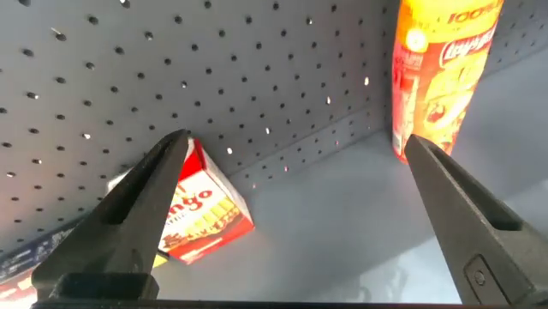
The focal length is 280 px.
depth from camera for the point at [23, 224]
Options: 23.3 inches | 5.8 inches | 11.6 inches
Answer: 11.6 inches
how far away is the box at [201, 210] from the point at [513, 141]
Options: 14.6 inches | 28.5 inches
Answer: 14.6 inches
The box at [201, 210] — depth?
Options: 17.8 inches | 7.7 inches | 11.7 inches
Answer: 11.7 inches
